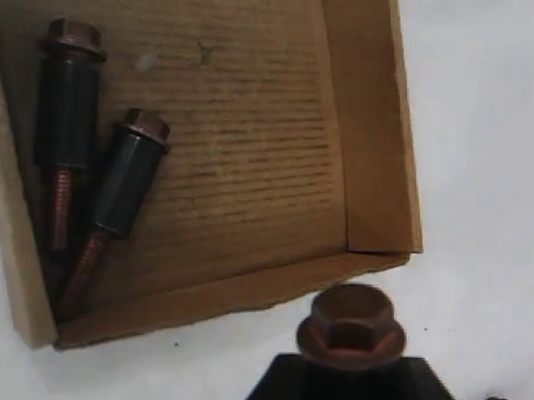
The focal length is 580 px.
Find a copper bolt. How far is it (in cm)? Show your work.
Position in the image: (69, 299)
Endpoints: (61, 319), (101, 231)
Apparent span = √((101 - 61)² + (319 - 231)²) = 97 px
Actual span ≈ 3.2 cm
Distance from the camera = focal length · actual span / apparent span = 580 · 3.2 / 97 = 19.1 cm
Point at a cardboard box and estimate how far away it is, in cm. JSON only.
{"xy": [281, 199], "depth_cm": 25.6}
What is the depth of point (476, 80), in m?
0.348
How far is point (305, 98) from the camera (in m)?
0.265
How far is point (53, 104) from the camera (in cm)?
18.6
